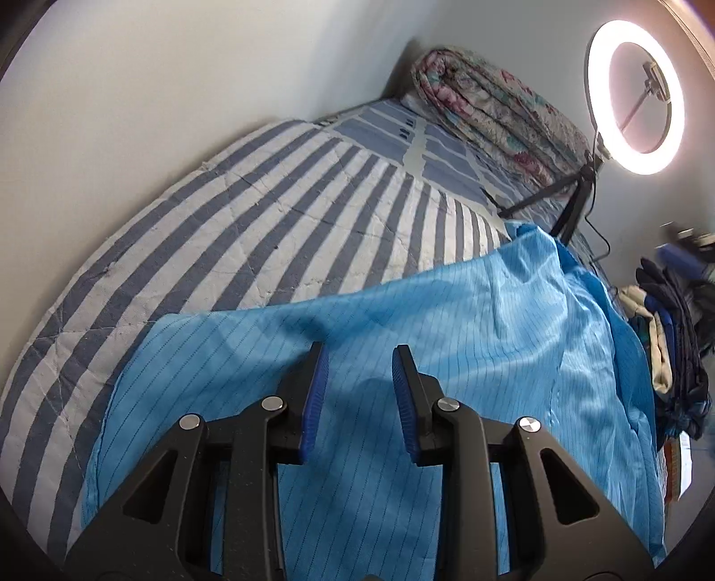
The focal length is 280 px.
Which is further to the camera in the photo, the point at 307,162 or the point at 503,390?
the point at 307,162

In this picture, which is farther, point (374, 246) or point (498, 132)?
point (498, 132)

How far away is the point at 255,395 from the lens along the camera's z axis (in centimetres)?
9.9

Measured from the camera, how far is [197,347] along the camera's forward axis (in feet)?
0.325

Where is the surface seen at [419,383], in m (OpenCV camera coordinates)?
(0.021, 0.034, 0.089)

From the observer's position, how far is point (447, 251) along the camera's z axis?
0.693ft

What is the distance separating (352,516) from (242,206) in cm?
16.9

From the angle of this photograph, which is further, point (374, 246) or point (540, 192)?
point (540, 192)

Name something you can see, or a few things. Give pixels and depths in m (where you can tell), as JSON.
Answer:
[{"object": "large light-blue garment", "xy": [469, 322], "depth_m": 0.167}, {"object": "rolled floral quilt", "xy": [491, 107], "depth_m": 0.722}, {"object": "striped bed quilt", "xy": [267, 214], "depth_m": 0.156}, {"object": "lit ring light", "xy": [634, 91]}, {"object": "black tripod", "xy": [576, 209], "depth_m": 0.335}, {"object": "white wall", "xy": [156, 90]}]

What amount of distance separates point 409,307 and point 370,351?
0.118 feet

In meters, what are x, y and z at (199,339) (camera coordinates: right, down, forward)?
(-0.067, 0.023, 0.101)

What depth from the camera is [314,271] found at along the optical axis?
14.4 centimetres

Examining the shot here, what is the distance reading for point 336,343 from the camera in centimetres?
13.0

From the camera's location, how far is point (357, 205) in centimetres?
20.1

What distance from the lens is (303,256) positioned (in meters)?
0.147

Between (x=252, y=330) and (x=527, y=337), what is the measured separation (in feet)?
0.600

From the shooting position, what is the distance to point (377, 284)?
0.157 meters

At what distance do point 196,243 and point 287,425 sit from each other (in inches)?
3.95
